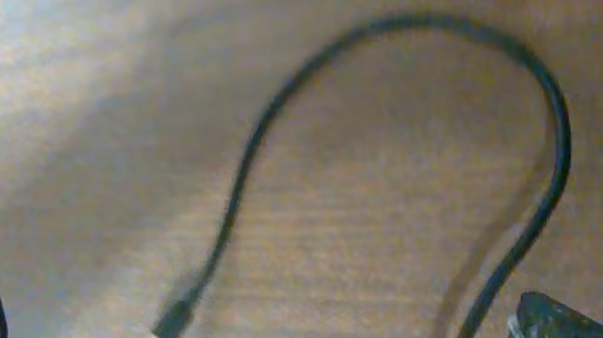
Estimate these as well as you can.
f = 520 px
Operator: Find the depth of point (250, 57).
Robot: 32 cm.
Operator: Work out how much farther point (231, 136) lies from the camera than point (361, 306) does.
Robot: 5 cm.
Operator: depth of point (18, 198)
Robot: 36 cm.
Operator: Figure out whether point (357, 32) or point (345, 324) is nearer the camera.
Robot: Point (345, 324).
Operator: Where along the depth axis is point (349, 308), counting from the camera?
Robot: 26 cm.
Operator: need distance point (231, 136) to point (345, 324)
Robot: 12 cm.
